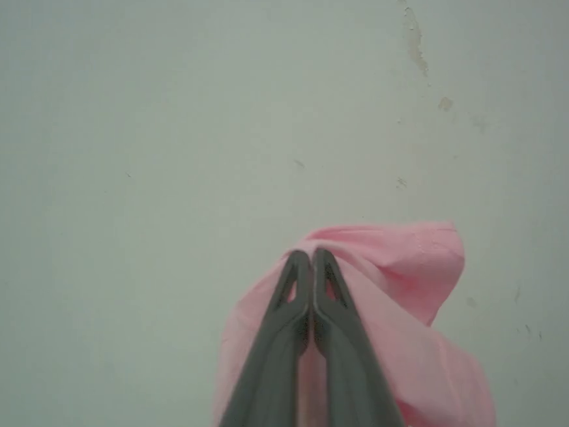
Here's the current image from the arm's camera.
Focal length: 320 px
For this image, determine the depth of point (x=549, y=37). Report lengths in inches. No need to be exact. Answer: 13
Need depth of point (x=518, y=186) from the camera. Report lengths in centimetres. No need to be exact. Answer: 36
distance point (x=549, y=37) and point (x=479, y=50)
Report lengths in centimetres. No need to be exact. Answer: 9
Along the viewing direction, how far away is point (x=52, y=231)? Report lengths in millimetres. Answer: 416
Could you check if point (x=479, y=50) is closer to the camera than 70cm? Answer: yes
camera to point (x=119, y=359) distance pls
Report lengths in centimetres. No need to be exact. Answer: 42
